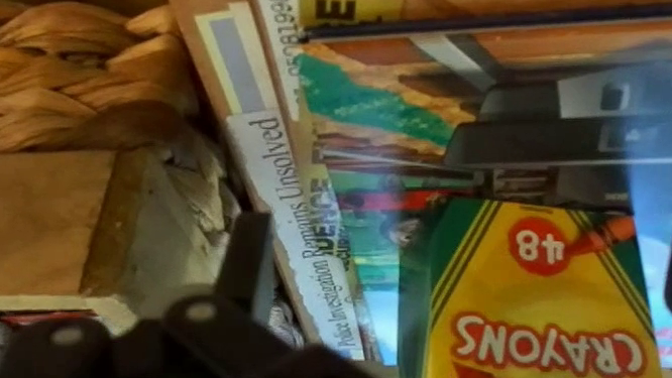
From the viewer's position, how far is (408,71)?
20.8cm

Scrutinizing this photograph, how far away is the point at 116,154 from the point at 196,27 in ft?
0.141

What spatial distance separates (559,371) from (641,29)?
0.356 feet

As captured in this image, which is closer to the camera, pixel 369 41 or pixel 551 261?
pixel 369 41

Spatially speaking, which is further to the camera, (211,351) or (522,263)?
(522,263)

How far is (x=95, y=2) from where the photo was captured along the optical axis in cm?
25.5

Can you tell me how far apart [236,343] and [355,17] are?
121mm

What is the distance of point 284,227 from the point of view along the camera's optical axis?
30.4 cm

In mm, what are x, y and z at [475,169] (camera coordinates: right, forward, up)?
(47, 249, 7)

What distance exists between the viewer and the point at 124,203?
7.93 inches

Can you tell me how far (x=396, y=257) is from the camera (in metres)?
0.307

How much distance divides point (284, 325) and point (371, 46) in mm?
196

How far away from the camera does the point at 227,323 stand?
0.113 metres

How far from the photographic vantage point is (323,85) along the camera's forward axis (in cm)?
21.5

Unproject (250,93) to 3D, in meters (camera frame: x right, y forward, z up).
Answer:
(-0.027, 0.232, 0.030)

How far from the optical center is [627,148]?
0.234 m

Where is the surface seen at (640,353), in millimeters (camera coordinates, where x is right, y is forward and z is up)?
(98, 242, -53)

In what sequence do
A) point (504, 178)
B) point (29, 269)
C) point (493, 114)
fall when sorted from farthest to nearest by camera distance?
1. point (504, 178)
2. point (493, 114)
3. point (29, 269)

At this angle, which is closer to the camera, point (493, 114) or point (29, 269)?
point (29, 269)

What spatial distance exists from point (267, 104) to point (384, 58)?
0.048 metres

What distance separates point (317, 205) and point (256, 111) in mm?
63

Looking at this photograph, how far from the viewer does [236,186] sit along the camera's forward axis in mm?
297

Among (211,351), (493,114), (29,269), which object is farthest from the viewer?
(493,114)
